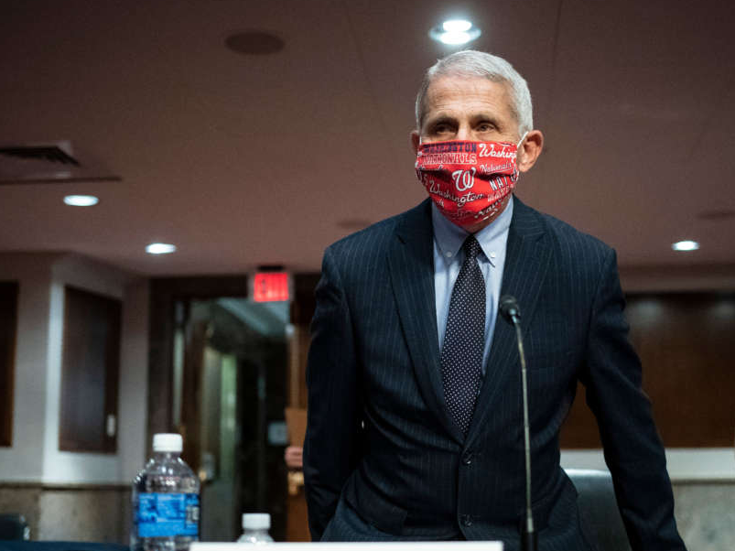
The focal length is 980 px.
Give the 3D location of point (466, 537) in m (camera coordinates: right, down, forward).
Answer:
(0.14, 0.37, 1.37)

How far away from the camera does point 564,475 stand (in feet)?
5.03

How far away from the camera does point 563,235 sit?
5.27 feet

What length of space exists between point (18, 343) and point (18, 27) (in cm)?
450

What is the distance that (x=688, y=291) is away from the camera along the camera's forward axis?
8.37 meters

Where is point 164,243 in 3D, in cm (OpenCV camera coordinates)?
(-156, -24, 757)

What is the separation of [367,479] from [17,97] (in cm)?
363

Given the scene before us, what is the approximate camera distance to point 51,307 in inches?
308

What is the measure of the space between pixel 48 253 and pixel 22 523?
12.1 feet

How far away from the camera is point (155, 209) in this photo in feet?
21.4

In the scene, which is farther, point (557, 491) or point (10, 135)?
point (10, 135)

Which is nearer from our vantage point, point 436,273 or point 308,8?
point 436,273

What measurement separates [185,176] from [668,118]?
274cm

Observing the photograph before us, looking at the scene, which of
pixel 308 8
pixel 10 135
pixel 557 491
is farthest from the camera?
pixel 10 135

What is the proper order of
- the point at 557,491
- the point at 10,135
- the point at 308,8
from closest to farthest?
the point at 557,491 < the point at 308,8 < the point at 10,135

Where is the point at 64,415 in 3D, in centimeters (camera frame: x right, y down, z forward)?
(-242, 112, 787)

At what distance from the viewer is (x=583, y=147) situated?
17.1ft

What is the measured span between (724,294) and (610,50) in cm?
492

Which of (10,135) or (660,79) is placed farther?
(10,135)

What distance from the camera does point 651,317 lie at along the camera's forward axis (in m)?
8.37

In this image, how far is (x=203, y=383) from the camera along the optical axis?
9119 millimetres

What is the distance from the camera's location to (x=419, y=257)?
158 centimetres

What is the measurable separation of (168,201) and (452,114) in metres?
4.97
